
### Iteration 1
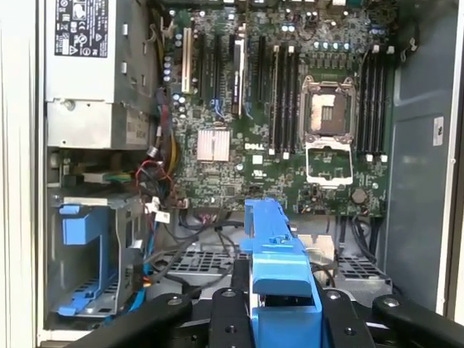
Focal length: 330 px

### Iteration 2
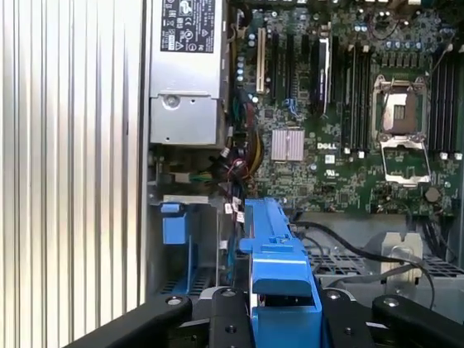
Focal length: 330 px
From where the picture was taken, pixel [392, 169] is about 18.0 in away.
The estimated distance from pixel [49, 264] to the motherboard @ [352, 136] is 19.4 in.
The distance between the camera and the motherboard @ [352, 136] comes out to 17.9 in.
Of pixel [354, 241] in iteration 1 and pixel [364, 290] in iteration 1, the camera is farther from pixel [354, 241] in iteration 1.
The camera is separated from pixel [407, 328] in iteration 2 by 3.9 in.
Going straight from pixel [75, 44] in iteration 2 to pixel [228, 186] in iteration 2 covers 12.4 in.
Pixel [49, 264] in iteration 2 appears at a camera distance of 20.1 in.
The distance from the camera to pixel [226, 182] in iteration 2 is 16.3 in.
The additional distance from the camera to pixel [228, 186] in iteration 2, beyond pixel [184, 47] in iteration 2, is 4.0 in.
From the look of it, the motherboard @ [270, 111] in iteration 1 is 18.1 in from the camera.
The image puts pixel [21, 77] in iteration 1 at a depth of 19.5 in.
